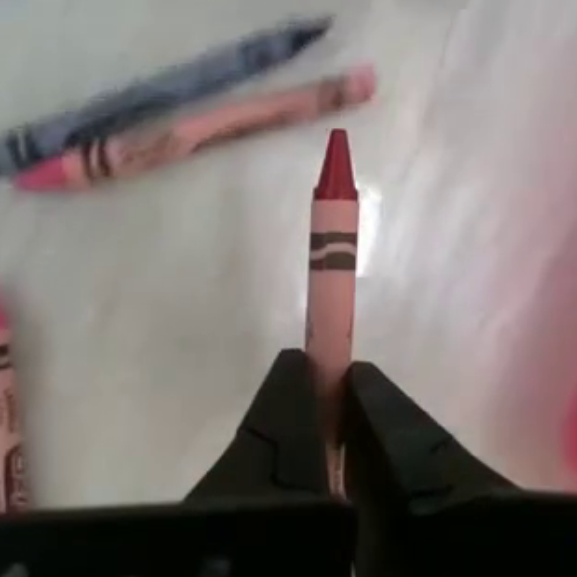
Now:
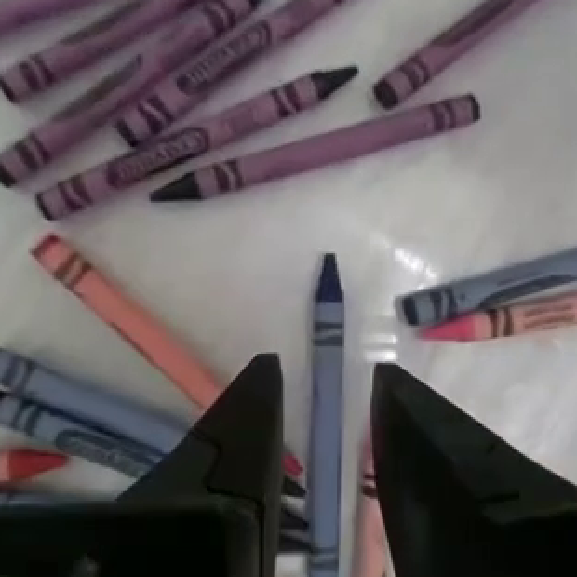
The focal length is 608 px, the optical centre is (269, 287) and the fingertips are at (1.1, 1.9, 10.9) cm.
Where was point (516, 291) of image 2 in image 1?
[108, 121]
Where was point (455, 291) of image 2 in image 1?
[33, 127]
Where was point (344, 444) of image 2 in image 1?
out of view
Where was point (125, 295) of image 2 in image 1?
out of view
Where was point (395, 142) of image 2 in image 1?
out of view
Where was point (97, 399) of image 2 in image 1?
out of view
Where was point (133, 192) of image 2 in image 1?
out of view
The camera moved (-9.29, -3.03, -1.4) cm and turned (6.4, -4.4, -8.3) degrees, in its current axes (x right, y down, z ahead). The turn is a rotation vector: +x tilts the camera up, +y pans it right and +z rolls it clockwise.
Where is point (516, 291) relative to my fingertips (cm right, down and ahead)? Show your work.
Match in image 1: (108, 121)
Lens distortion: small
With the camera's turn undone = (108, 121) rotated by (-6.4, 4.4, 8.3) degrees = (180, 177)
Parallax in x = 180 − 516 = -336 px
Pixels from centre = 180 − 269 = -89 px
Depth = (focal length × move right − pixels from centre × move ahead) / parallax = (608 × (-9.29) − (-89) × (-1.4)) / (-336) = (-5648.32 − 124.6) / (-336) = -5772.92 / (-336) = 17.2 cm
Right of the camera = (x − centre x) × depth / focal length = (516 − 269) × 17.2 / 608 = 7.0 cm
Down from the camera = (y − centre y) × depth / focal length = (291 − 287) × 17.2 / 608 = 0.1 cm
From the fingertips = (right, down, depth) − fingertips = (7.0, 0.1, 17.2) − (1.1, 1.9, 10.9) = (5.9, -1.8, 6.3) cm
If I closed now, would that point be between the fingertips? no
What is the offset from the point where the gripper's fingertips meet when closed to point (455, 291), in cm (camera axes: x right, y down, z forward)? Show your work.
Match in image 1: (33, 127)
Lens distortion: small
With the camera's turn undone = (33, 127) rotated by (-6.4, 4.4, 8.3) degrees = (110, 173)
Parallax in x = 110 − 455 = -345 px
Pixels from centre = 110 − 269 = -159 px
Depth = (focal length × move right − pixels from centre × move ahead) / parallax = (608 × (-9.29) − (-159) × (-1.4)) / (-345) = (-5648.32 − 222.6) / (-345) = -5870.92 / (-345) = 17.0 cm
Right of the camera = (x − centre x) × depth / focal length = (455 − 269) × 17.0 / 608 = 5.2 cm
Down from the camera = (y − centre y) × depth / focal length = (291 − 287) × 17.0 / 608 = 0.1 cm
From the fingertips = (right, down, depth) − fingertips = (5.2, 0.1, 17.0) − (1.1, 1.9, 10.9) = (4.1, -1.8, 6.1) cm
If I closed now, would that point be between the fingertips? no
